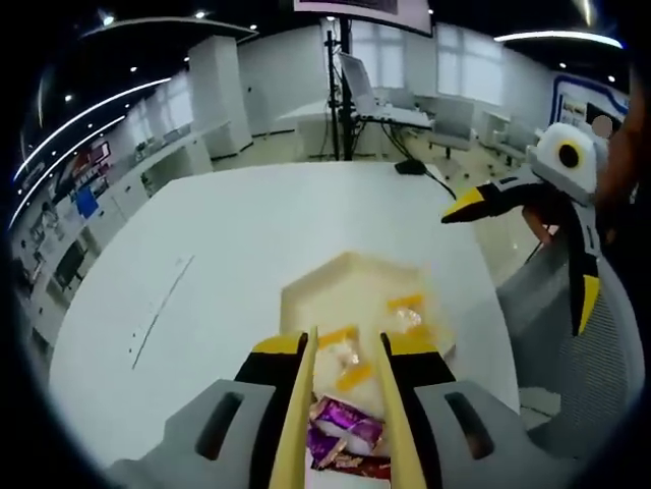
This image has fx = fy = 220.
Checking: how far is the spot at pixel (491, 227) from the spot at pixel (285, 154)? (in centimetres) roughly 295.9 cm
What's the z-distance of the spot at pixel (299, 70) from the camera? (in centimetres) roughly 324.5 cm
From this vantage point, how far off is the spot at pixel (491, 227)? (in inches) roughly 60.8 in
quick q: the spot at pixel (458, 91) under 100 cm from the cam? nope
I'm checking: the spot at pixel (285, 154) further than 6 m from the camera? nope
